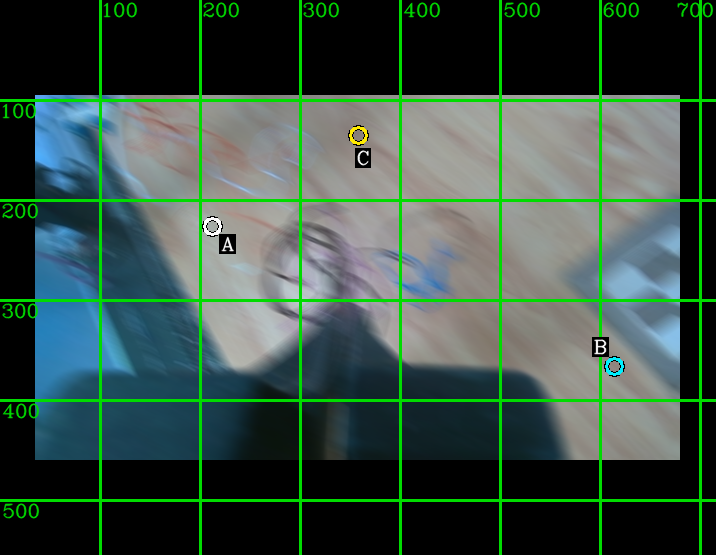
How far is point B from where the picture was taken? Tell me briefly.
The depth of point B is 32.6 centimeters.
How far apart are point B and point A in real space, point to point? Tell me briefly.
The distance of point B from point A is about 54.7 centimeters.
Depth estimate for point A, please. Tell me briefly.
Relative to the camera, point A sits at a depth of 51.3 centimeters.
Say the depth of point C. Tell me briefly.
The estimated depth of point C from the camera is 45.1 centimeters.
